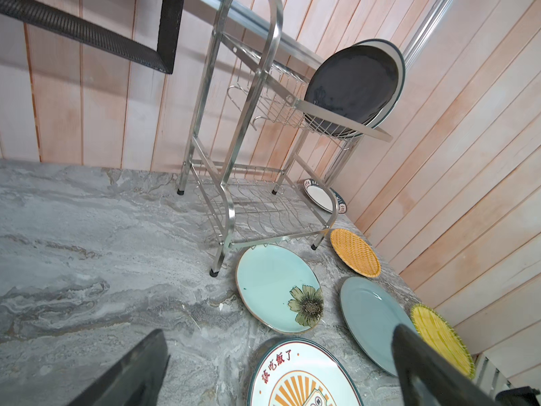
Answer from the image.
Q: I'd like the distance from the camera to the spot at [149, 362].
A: The spot at [149, 362] is at a depth of 8.2 centimetres.
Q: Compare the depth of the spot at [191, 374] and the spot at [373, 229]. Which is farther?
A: Of the pair the spot at [191, 374] and the spot at [373, 229], the one farther out is the spot at [373, 229].
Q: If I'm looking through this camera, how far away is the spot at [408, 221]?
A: The range from the camera to the spot at [408, 221] is 77.0 centimetres.
